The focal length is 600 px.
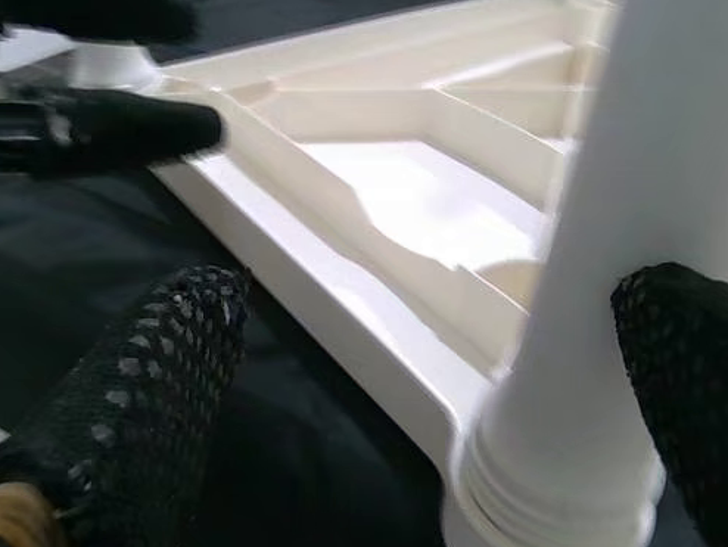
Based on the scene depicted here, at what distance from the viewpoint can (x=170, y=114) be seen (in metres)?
0.181

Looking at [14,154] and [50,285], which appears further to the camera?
[50,285]

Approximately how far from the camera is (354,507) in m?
0.197

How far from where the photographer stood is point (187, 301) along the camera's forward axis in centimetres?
8.1

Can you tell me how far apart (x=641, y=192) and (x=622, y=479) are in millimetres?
62

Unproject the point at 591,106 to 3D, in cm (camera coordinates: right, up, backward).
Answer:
(3.6, 2.6, -9.4)

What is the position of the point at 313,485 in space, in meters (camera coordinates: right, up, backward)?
(-0.017, -0.073, -0.206)

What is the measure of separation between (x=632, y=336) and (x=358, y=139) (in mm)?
282

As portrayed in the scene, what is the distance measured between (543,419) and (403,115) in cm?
26.5

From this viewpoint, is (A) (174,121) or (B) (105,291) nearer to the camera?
(A) (174,121)

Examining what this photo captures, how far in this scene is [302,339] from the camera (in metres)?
0.230

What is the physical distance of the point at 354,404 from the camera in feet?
0.682

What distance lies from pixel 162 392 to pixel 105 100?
5.12 inches

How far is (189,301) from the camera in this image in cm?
8.2

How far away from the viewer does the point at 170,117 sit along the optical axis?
181 mm

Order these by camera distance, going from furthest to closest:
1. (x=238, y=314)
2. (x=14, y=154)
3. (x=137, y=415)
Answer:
1. (x=14, y=154)
2. (x=238, y=314)
3. (x=137, y=415)

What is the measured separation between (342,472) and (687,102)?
157mm

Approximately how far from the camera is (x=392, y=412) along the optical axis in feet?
0.637

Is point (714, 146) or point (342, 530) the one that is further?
point (342, 530)

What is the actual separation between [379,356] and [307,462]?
49 mm

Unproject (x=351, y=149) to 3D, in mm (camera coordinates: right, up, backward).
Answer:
(-7, 72, -347)

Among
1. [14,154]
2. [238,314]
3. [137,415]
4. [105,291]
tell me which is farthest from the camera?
[105,291]

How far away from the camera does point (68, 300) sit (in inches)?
10.35
